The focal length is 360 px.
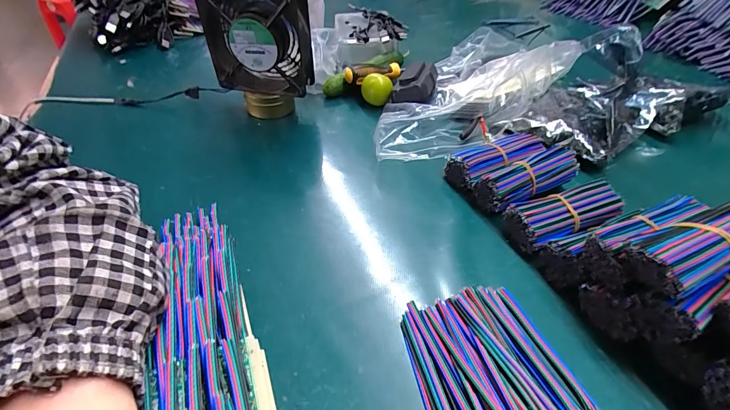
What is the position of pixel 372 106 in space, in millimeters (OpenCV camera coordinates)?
(11, -137, 506)

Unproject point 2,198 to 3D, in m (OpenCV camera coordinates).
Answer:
(-0.218, -0.004, 0.219)

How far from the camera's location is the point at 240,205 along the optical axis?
372 millimetres

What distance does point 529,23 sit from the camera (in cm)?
72.8

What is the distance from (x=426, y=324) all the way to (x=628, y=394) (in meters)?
0.137

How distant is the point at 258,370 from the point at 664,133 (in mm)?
516

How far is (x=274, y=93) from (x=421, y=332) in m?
0.351

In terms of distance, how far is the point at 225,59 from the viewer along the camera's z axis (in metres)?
0.470

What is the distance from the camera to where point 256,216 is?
36.2 cm

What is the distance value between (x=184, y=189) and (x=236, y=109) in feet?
0.548

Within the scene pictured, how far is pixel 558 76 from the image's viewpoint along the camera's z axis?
537 millimetres

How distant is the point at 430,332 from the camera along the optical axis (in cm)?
26.2

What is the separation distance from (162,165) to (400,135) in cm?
28.5

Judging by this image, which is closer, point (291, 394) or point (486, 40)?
point (291, 394)

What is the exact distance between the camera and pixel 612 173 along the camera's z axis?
0.417 meters

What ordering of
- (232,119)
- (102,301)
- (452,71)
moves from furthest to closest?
(452,71), (232,119), (102,301)

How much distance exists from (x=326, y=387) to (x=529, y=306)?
171mm

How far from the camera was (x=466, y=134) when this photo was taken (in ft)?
1.453

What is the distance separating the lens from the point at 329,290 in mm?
297

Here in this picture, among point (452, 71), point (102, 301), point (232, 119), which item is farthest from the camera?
point (452, 71)

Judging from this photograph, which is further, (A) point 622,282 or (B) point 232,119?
(B) point 232,119

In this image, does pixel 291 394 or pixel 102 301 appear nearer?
pixel 102 301

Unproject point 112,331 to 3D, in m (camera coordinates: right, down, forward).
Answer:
(-0.124, 0.062, 0.179)
